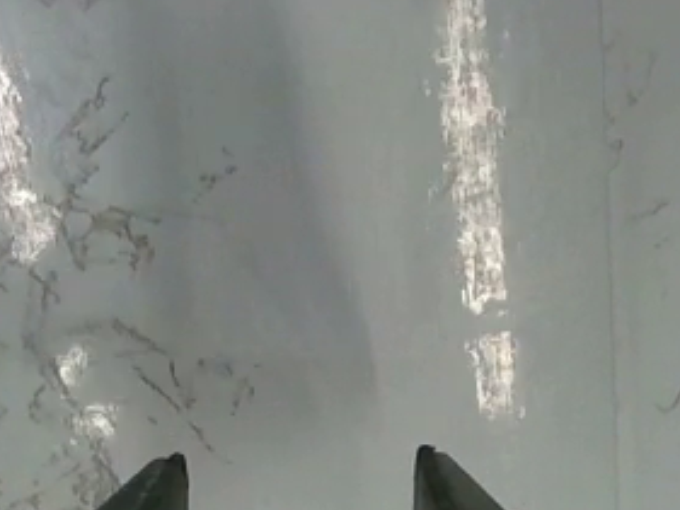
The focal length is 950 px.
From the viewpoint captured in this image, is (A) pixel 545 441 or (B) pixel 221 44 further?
(A) pixel 545 441

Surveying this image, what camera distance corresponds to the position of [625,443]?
17.8 centimetres

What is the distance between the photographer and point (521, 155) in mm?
158

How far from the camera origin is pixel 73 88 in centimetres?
14.6

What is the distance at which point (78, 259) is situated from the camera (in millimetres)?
154

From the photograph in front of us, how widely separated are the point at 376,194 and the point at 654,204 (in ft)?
0.156

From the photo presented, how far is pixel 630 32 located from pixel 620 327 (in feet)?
0.166

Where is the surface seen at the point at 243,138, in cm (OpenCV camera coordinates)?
(-1.5, -1.8, 15.2)

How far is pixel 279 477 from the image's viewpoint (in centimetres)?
17.2

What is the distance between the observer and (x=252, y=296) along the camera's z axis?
0.525 ft

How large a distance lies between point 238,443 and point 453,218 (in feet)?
0.181

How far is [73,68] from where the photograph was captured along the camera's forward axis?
0.476 ft

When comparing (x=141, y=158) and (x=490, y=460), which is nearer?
(x=141, y=158)

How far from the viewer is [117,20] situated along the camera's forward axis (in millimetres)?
144

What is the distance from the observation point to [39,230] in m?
0.152

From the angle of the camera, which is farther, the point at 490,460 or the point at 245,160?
the point at 490,460

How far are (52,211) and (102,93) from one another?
0.021 m

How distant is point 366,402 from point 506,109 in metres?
0.056

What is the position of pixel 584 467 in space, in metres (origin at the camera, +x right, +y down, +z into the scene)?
(0.046, 0.041, 0.179)

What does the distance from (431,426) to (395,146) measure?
52mm

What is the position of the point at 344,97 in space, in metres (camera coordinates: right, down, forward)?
(0.001, -0.024, 0.152)
